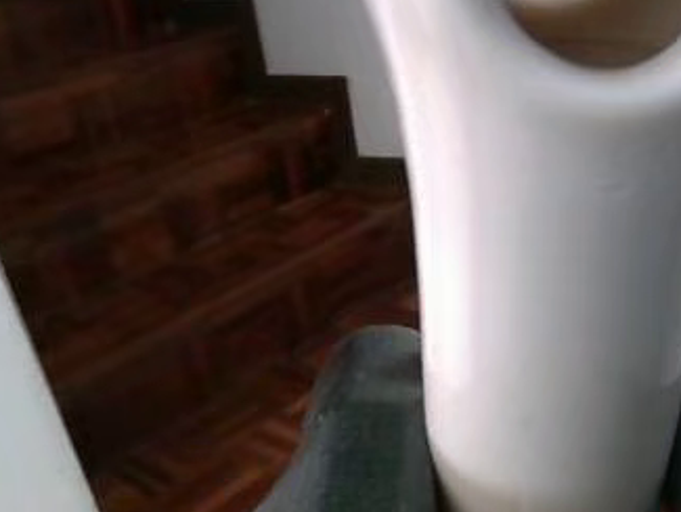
For the spot at column 26, row 385 and the spot at column 558, row 385, how much farther from the camera is the first? Use a full sentence. Answer: The depth of the spot at column 26, row 385 exceeds that of the spot at column 558, row 385 by 85.9 cm.
For the spot at column 22, row 420 and the spot at column 633, row 498, how much farther from the camera is the first? Use a full sentence. Answer: The depth of the spot at column 22, row 420 exceeds that of the spot at column 633, row 498 by 85.9 cm.
From the camera, how far is the spot at column 434, row 494? Use a full sentence. Answer: The distance between the camera and the spot at column 434, row 494 comes out to 6.6 cm.
What depth does the camera see the spot at column 669, row 395 at? Use a full sentence. Answer: Measured from the camera, the spot at column 669, row 395 is 5.9 cm away.
What's the z-distance of the spot at column 675, row 504 from the camera? Use a full sentence. Answer: From the lens, the spot at column 675, row 504 is about 6.3 cm away.
